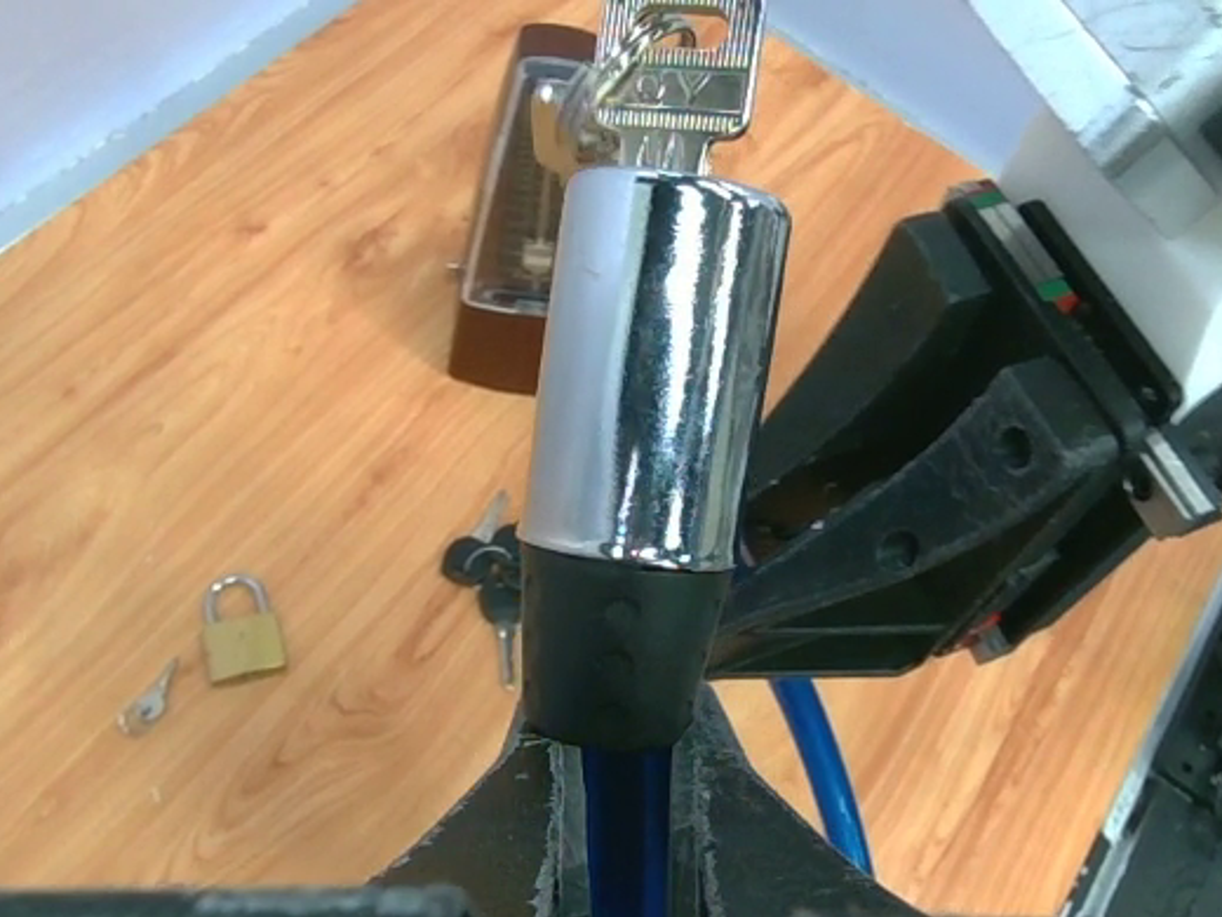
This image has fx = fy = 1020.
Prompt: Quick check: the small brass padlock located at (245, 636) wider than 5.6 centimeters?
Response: No.

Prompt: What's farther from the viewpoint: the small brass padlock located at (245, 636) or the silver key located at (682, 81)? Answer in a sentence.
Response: For the small brass padlock located at (245, 636) versus the silver key located at (682, 81), the deeper object is the small brass padlock.

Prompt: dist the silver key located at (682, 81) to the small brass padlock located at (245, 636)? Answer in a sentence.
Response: The vector from the silver key located at (682, 81) to the small brass padlock located at (245, 636) has a length of 46.7 centimeters.

